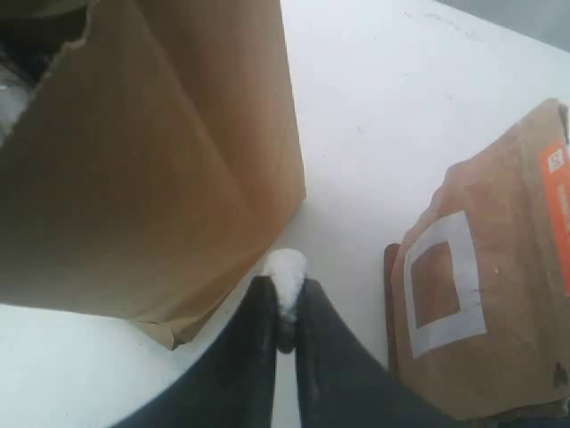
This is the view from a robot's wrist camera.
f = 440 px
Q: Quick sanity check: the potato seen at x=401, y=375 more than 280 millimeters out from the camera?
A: not in view
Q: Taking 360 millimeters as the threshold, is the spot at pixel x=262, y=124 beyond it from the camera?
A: no
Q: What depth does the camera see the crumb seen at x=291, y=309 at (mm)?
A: no crumb in this image
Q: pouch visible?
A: yes
